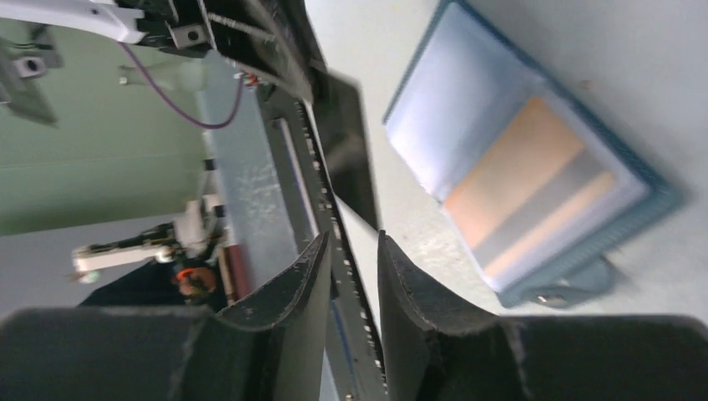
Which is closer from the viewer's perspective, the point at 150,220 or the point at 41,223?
the point at 41,223

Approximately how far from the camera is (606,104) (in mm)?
151

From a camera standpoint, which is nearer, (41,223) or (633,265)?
(633,265)

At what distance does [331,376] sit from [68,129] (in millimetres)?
1528

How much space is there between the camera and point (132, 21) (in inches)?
14.94

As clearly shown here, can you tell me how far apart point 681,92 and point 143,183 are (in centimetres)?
204.1

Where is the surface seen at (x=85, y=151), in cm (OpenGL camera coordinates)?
(-114.4, 20.6, -150.0)

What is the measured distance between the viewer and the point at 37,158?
1.44 m

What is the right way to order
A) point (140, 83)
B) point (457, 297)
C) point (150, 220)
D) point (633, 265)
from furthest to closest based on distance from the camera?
1. point (150, 220)
2. point (140, 83)
3. point (633, 265)
4. point (457, 297)

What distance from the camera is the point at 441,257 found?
0.820ft

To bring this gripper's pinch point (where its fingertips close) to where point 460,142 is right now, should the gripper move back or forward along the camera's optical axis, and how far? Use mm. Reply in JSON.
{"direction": "forward", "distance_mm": 57}

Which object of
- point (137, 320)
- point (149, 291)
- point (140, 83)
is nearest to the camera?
point (137, 320)

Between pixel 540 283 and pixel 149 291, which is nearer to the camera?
pixel 540 283

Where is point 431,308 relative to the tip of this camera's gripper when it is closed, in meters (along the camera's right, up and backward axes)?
(0.017, -0.006, 0.074)

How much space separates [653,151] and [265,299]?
6.05 inches

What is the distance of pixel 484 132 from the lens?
0.19m

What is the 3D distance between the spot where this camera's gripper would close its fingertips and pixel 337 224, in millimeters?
227

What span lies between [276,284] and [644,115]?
0.499ft

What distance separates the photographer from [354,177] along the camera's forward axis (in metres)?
0.17

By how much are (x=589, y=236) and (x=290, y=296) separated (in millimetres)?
139

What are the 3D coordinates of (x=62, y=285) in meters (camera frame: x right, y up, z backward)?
(-1.411, -0.405, -1.703)

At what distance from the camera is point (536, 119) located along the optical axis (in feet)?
0.54

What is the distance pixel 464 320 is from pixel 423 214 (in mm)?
196

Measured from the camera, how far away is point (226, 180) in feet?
2.56

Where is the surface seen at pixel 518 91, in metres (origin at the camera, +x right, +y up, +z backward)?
(0.077, 0.052, -0.171)

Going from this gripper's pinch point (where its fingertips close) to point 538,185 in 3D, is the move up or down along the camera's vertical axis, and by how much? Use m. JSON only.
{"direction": "up", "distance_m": 0.024}

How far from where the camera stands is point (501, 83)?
0.586 feet
